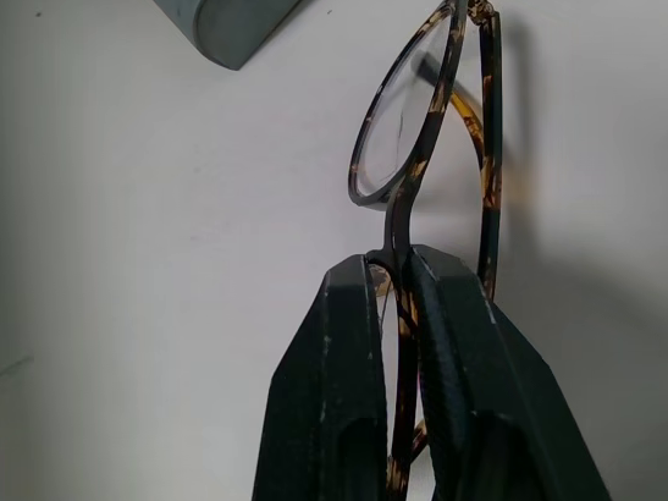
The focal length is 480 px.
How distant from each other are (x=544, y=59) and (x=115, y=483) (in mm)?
169

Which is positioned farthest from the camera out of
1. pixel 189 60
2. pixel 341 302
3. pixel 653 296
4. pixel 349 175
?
pixel 189 60

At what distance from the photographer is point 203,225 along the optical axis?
158 mm

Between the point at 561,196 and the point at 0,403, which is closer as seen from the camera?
the point at 561,196

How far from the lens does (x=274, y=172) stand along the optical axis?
0.154 metres

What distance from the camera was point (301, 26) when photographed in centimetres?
16.9

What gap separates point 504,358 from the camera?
2.60 inches

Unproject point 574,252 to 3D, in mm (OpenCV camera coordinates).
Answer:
(55, 0, 109)

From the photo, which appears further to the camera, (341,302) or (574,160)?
(574,160)

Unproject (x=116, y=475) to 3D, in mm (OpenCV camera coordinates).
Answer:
(-63, 65, 141)

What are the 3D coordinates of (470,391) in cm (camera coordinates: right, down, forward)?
(1.7, 1.8, 6.2)

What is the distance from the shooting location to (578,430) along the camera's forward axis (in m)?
0.061

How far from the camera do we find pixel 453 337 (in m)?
0.068

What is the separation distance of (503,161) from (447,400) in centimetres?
7.7

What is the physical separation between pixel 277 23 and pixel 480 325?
14.1 cm

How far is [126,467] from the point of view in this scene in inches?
5.55

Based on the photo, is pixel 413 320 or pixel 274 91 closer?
pixel 413 320

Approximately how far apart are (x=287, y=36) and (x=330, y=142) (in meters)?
0.050

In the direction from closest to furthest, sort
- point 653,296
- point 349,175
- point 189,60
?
1. point 653,296
2. point 349,175
3. point 189,60

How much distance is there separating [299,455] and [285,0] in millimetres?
151

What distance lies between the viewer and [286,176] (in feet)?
0.499

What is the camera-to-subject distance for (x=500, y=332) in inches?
2.74
